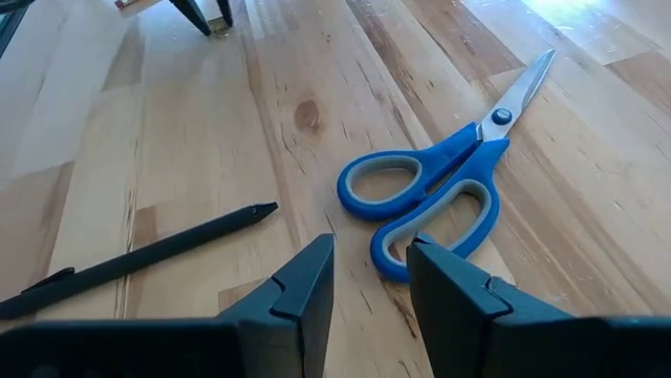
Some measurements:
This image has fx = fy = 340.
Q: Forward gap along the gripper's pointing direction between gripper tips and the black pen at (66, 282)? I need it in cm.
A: The black pen at (66, 282) is 4.1 centimetres ahead.
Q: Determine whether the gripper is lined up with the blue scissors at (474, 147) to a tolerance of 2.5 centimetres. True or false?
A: false
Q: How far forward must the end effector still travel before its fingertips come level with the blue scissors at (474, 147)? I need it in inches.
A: 3.4 inches forward.
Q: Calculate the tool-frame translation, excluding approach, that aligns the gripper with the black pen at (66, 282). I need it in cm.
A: It's 14.4 centimetres to the left and 4.3 centimetres down.
